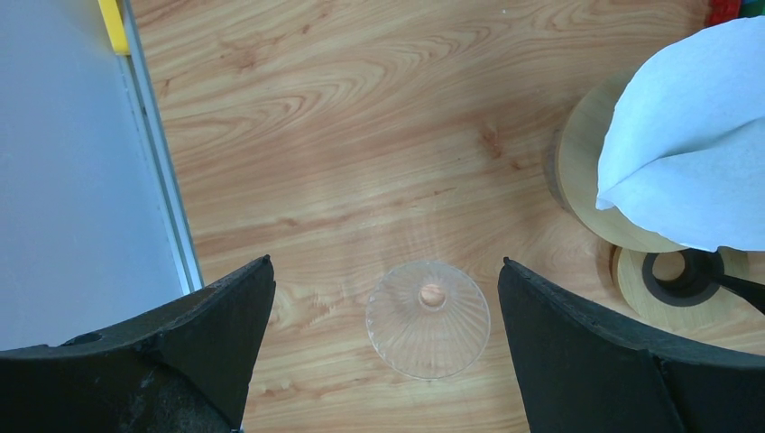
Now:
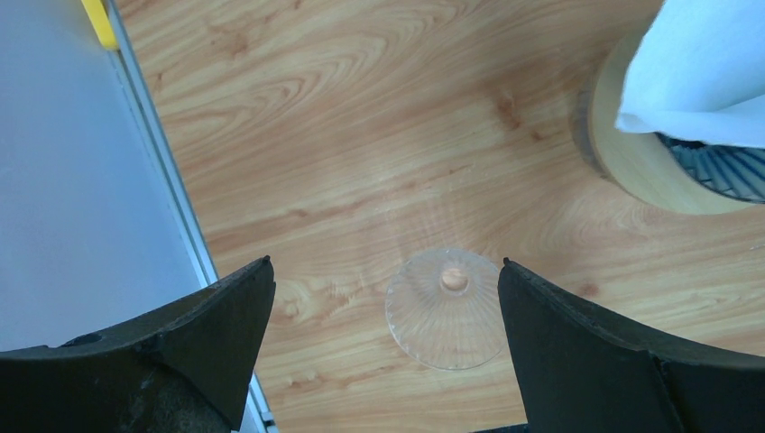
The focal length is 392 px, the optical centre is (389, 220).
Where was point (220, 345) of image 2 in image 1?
on the gripper
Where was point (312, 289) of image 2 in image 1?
[295, 297]
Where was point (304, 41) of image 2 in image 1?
[309, 62]
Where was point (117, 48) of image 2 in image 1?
[128, 53]
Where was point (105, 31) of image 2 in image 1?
[118, 36]
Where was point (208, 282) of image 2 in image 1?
[191, 286]
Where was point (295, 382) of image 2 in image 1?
[268, 390]
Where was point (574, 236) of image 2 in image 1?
[545, 261]
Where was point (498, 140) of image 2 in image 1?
[481, 167]
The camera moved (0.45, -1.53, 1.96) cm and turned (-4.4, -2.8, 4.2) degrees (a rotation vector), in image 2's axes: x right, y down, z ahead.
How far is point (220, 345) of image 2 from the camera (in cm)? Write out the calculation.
Same point in image 1: it moves with the camera, so can't triangulate
Depth by eye ≈ 10.1 cm
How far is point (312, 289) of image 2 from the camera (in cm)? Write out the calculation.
Same point in image 1: (295, 297)
Lens distortion: small
With the camera's turn undone = (295, 297) rotated by (4.4, 2.8, -4.2) degrees = (321, 271)
Disparity in y = 271 - 289 = -18 px
Pixels from centre = 271 - 220 = 51 px
Depth = (focal length * move down - pixels from centre * move ahead) / disparity = (392 * (-1.53) - 51 * 1.96) / (-18) = (-599.76 - 99.96) / (-18) = -699.72 / (-18) = 38.9 cm
